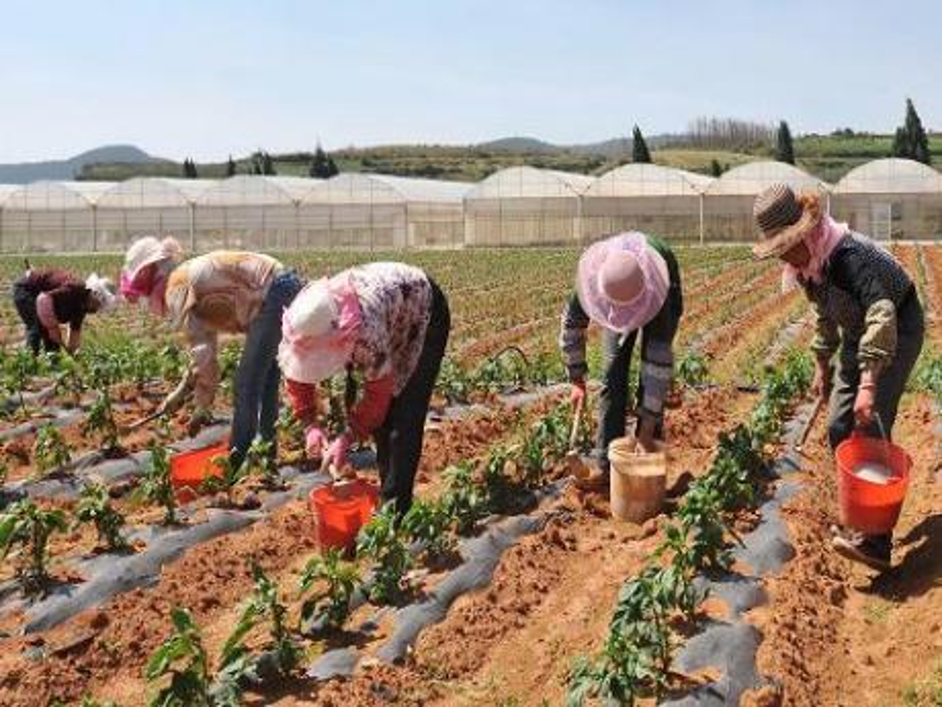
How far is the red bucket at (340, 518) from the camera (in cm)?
488.3
